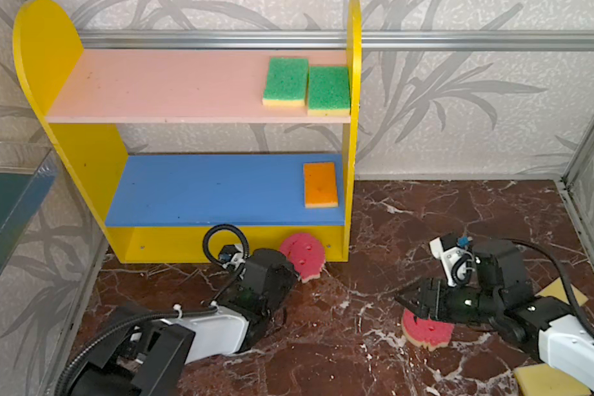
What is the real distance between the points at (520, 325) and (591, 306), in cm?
48.7
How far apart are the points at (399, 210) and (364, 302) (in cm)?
27.8
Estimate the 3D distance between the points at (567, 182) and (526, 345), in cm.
78.4
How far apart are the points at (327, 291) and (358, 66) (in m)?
0.501
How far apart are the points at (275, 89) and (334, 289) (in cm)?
45.5
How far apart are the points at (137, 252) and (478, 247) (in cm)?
75.7
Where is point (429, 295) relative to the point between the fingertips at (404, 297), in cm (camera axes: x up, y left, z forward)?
1.8, -2.6, -8.5
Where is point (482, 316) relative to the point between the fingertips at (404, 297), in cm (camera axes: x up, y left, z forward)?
-0.8, -9.7, -12.9
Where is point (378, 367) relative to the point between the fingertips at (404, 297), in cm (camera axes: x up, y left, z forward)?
-14.7, 3.8, 7.1
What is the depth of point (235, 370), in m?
0.913
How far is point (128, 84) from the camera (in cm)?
81.2
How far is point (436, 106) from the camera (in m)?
1.125
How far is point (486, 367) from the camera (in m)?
0.924
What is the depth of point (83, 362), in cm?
49.5
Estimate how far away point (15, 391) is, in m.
0.873
